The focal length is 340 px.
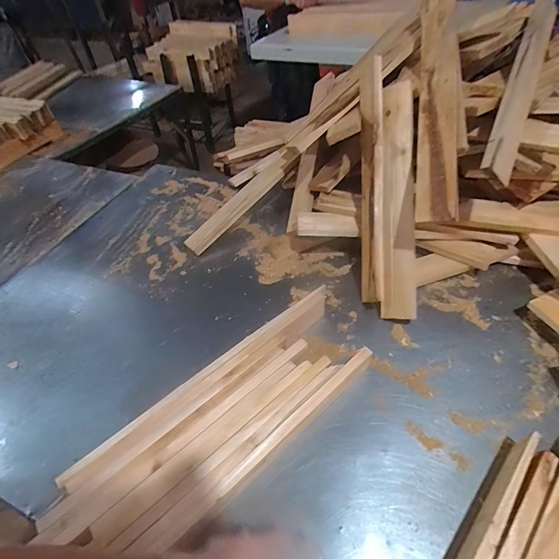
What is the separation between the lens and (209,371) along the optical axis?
61.8 cm

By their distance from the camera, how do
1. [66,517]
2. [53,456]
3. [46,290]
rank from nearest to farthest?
[66,517] → [53,456] → [46,290]

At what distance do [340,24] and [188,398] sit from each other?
5.569 feet

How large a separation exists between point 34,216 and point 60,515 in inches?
39.64

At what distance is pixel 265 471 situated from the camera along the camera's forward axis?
0.560 m

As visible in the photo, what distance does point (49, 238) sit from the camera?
3.537 feet

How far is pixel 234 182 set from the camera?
45.84 inches

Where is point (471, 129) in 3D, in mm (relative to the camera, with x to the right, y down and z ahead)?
(420, -326, 739)

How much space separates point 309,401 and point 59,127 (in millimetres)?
1783

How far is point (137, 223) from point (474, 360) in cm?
98.7

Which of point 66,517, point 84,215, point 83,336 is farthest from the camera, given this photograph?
point 84,215

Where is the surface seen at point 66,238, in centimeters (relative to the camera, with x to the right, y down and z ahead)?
(-65.2, -12.6, 103.7)

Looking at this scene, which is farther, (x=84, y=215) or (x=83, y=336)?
(x=84, y=215)

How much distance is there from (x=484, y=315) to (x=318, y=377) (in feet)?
1.359

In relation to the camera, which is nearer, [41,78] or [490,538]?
[490,538]

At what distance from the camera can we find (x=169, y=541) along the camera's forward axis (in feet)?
1.489

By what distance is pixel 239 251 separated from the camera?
3.089ft

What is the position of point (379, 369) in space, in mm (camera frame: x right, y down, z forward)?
(196, 177, 664)

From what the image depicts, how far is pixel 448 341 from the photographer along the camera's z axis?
69.7cm

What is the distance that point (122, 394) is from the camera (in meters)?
0.692

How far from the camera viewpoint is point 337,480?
551 mm

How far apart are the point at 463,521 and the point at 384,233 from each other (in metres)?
0.503

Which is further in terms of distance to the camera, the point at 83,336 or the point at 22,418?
the point at 83,336
